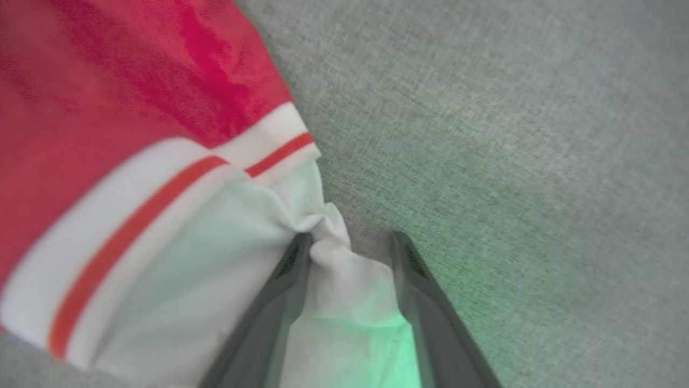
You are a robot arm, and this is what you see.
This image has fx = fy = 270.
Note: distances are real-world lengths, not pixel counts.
[request] Measure the straight-line distance from the spot at (640, 183) to the spot at (630, 29).
[reply] 56 millimetres.
[request] Estimate the distance from the camera to the spot at (630, 29).
[reply] 90 millimetres.
[request] Tell me how far into the scene the spot at (640, 183) sits, measured from the camera.
[reply] 92 millimetres.
[request] How far into the scene is the spot at (636, 250), counting from the camera?
[reply] 93 millimetres.
